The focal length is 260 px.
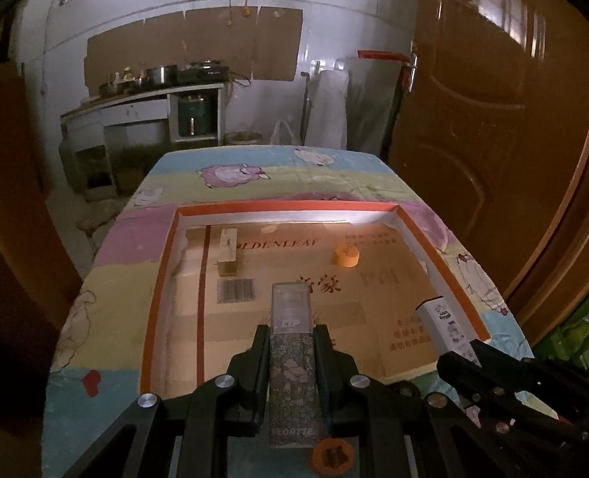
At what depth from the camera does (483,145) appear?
1.772 feet

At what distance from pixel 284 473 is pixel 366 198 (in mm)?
407

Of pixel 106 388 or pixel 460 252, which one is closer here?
pixel 106 388

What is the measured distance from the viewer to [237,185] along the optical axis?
0.415 meters

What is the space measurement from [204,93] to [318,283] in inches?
63.96

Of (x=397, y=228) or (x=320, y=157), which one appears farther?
(x=320, y=157)

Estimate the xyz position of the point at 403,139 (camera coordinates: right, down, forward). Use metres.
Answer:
(0.468, -0.445, 0.983)

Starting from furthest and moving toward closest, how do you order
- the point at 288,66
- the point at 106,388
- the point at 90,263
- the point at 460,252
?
the point at 288,66 > the point at 90,263 > the point at 460,252 > the point at 106,388

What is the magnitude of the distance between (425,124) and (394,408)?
1016 millimetres

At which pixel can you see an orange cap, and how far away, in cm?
[333,458], 12.0 cm

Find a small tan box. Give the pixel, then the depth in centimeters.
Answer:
(228, 252), 25.0 centimeters

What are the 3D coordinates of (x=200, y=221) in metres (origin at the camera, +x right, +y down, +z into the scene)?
(-0.118, -0.024, 0.306)

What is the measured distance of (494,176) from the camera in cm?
51.1

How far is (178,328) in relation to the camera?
197 millimetres

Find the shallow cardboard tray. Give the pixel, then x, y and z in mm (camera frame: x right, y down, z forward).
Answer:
(155, 304), at (-117, 52, 187)

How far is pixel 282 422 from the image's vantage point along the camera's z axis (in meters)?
0.081

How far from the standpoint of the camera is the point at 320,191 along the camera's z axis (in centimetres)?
42.1

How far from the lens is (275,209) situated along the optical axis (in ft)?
1.048

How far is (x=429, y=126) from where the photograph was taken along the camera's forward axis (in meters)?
0.789

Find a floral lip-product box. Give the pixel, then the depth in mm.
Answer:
(291,362), 99 mm

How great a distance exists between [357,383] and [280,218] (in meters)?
0.270

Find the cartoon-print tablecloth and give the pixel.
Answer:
(101, 275)
